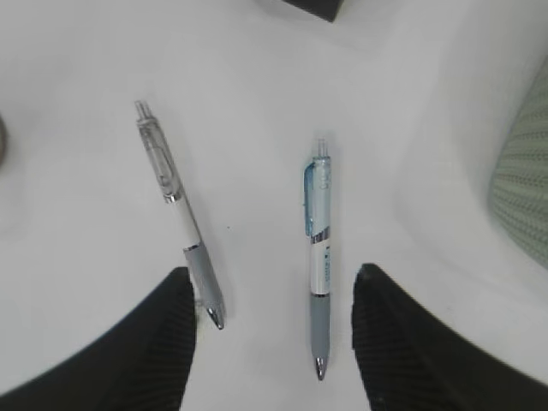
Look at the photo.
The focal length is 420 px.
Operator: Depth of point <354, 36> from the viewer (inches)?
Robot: 9.9 inches
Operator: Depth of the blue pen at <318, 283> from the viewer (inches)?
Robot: 10.0 inches
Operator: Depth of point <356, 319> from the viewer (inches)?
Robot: 4.4 inches
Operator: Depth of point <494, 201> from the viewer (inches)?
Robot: 9.7 inches
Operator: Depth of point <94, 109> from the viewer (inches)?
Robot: 10.3 inches
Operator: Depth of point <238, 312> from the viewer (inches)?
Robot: 10.6 inches
